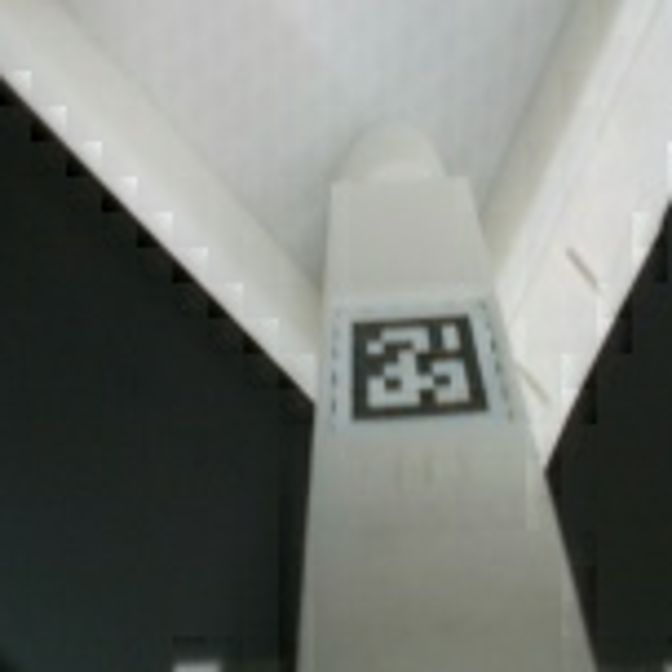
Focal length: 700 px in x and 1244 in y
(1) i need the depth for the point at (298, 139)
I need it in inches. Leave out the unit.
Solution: 7.2
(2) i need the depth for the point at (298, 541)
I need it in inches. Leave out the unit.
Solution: 8.3
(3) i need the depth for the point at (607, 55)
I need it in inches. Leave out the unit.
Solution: 6.2
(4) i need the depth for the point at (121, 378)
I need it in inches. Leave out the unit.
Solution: 7.8
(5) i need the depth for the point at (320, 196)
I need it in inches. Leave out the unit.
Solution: 7.3
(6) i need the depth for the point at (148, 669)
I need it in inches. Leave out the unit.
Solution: 8.7
